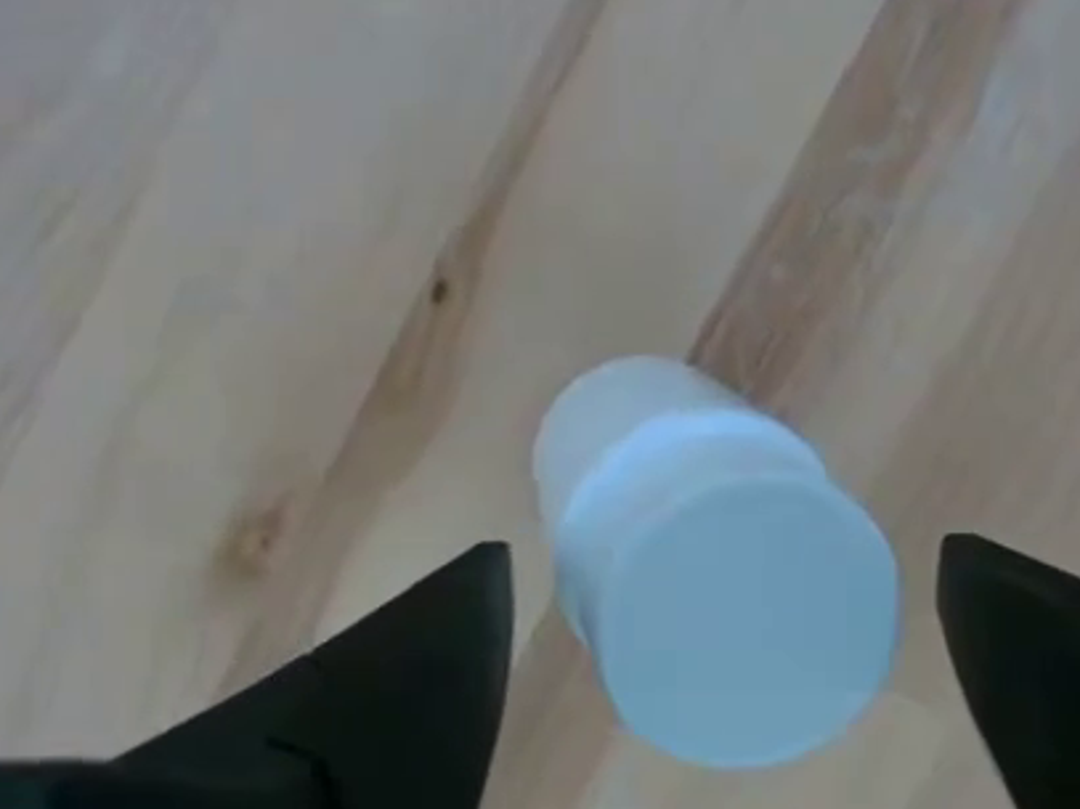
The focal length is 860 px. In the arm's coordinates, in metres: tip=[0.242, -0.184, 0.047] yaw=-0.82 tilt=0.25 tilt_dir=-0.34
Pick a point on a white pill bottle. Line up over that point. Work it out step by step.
White pill bottle: pixel (712, 590)
Going straight down, the gripper lands at: (720, 564)
Error right in the picture ≈ -0.007 m
Error up in the picture ≈ 0.005 m, ignoring height (the point only appears below the landing spot because of the viewpoint)
Picture right, in the arm's axes = (cos(yaw), sin(yaw)) = (cos(-0.82), sin(-0.82)) = (0.682, -0.731)
Picture up, in the arm's axes = (-sin(yaw), cos(yaw)) = (0.731, 0.682)
Move = error right · picture right + error up · picture up = -0.007 · (0.682, -0.731) + 0.005 · (0.731, 0.682) = (-0.001, 0.009) m
Target = tip + move = (0.242, -0.184) + (-0.001, 0.009) = (0.241, -0.175) m
Length of the move = √((-0.001)² + 0.009²) = 0.009 m
Lined up to begin with (within 0.02 m)? 0.009 < 0.02, so yes
